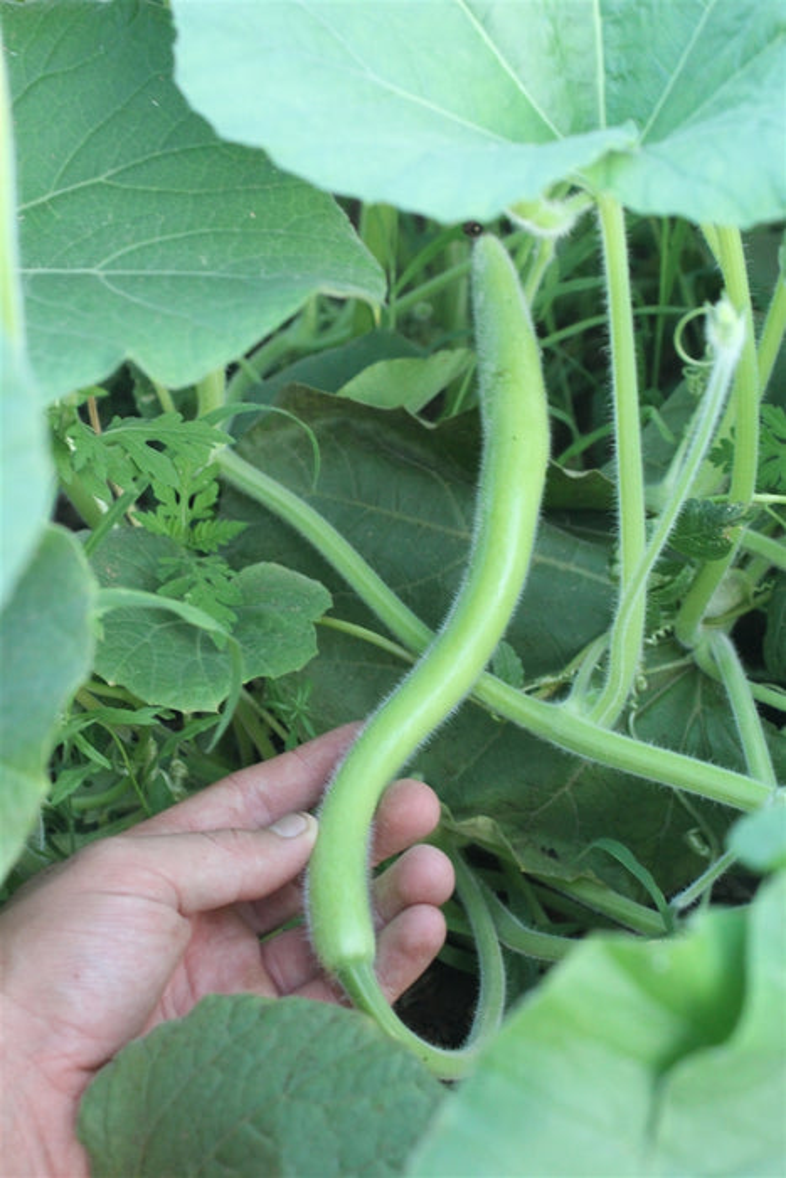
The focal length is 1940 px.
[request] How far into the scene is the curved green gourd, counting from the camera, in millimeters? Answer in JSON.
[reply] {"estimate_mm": 590}
